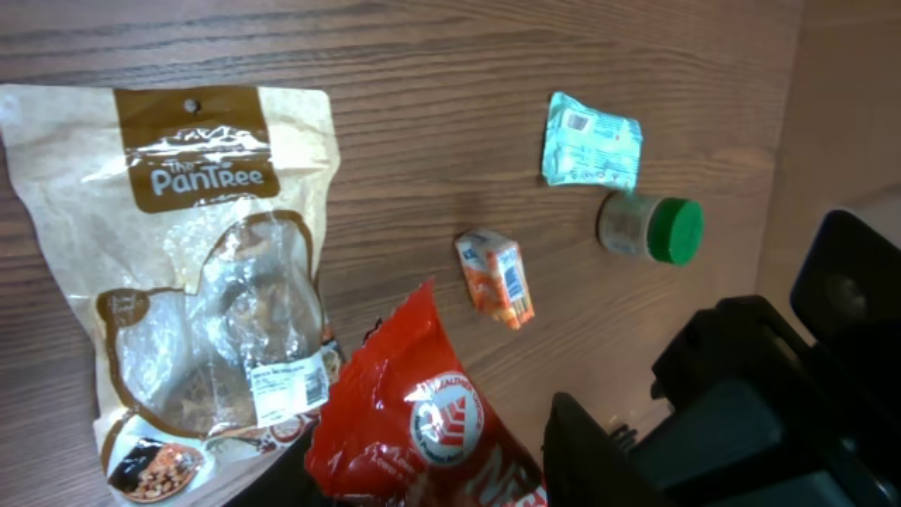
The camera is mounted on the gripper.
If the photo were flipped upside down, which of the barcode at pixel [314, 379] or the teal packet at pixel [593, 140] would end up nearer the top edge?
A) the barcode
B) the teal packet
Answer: A) the barcode
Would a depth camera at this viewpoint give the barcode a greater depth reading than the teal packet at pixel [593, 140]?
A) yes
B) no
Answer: B) no
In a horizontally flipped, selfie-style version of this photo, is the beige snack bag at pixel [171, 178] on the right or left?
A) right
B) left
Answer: A) right
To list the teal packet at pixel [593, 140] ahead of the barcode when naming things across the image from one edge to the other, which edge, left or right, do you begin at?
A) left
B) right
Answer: B) right
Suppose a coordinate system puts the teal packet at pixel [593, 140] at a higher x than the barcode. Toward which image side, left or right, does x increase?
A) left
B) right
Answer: B) right
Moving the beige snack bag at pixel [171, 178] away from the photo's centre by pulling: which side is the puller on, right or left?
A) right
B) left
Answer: B) left
